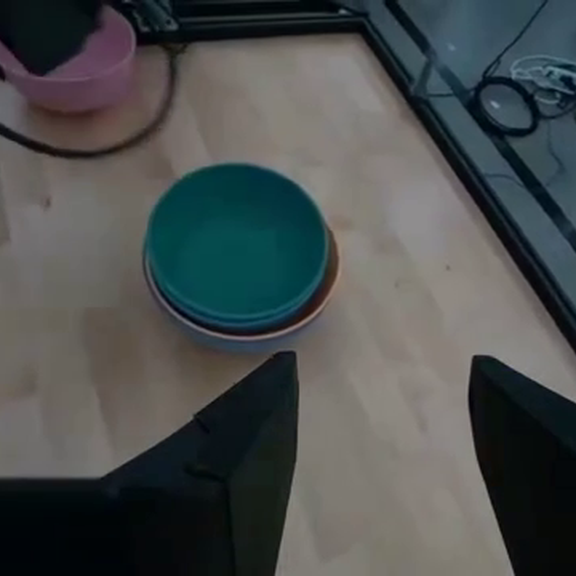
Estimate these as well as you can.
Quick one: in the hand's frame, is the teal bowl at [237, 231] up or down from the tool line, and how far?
Down: 6.2 cm.
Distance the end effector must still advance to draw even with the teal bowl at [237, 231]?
37.4 cm.
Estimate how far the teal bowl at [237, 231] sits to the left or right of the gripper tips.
Left: 9.3 cm.
